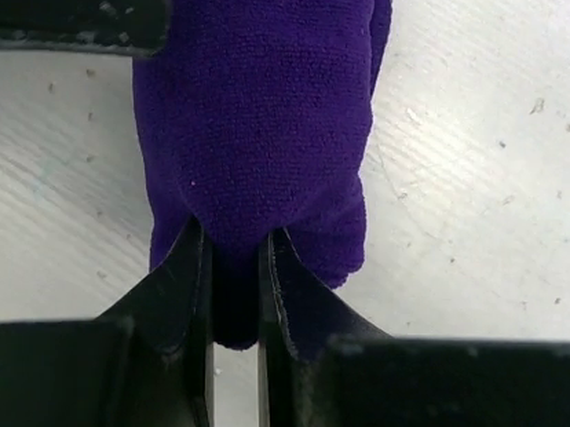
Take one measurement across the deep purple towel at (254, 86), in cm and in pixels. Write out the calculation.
Physical size: about 6.3 cm
Endpoints: (134, 86), (373, 86)
Apparent size = 373 - 134 = 239 px
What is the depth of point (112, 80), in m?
0.202
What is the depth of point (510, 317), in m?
0.212
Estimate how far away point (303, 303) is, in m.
0.087
